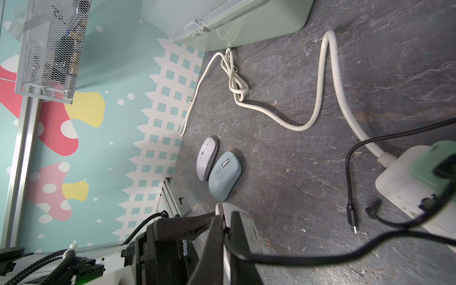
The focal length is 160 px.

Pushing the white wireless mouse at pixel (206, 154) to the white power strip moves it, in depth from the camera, closer
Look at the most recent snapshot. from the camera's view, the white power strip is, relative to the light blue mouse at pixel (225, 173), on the right.
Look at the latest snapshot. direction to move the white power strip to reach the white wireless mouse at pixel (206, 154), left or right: left
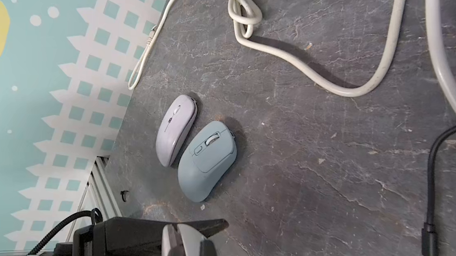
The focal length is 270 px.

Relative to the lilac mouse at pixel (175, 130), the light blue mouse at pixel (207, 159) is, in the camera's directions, 42 mm to the right, 29 mm down and 82 mm back.
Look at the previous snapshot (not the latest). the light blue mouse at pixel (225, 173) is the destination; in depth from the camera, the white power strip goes farther
